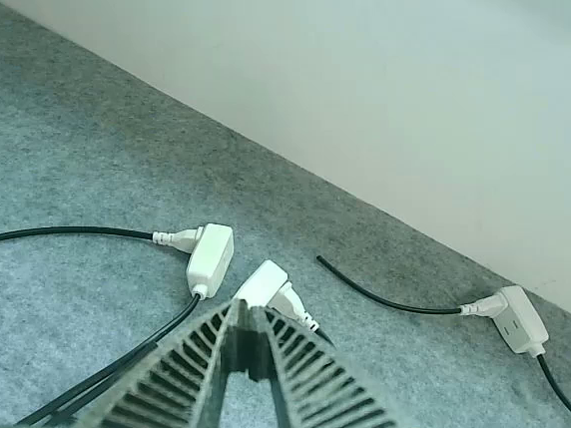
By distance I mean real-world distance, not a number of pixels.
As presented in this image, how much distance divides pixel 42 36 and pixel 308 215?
27.9 cm

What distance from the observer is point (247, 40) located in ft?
1.275

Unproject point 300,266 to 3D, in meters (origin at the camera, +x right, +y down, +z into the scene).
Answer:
(0.011, 0.037, 0.317)

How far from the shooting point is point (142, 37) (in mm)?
424

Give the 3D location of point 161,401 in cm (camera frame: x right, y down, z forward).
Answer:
(-2.4, 3.6, 8.6)

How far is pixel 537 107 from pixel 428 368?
0.198 meters

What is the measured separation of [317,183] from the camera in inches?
14.53

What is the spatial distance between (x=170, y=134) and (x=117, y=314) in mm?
155

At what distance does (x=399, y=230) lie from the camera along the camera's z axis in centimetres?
36.0

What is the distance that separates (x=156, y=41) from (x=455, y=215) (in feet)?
1.042

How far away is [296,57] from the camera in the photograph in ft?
1.241

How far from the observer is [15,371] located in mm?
234

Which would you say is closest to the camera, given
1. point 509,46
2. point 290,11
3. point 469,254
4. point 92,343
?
point 92,343

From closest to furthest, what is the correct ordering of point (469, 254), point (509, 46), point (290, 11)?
1. point (509, 46)
2. point (290, 11)
3. point (469, 254)

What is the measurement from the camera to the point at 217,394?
3.75 inches

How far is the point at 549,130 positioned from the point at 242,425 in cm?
28.9

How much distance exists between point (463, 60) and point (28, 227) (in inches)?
12.29

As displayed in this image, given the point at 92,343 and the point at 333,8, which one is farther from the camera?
the point at 333,8

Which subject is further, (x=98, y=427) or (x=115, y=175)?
(x=115, y=175)

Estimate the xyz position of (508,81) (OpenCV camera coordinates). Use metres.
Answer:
(0.156, -0.093, 0.317)

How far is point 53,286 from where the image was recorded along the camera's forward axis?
26.6cm

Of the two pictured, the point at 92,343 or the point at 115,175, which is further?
the point at 115,175

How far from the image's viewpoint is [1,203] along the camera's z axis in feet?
0.949
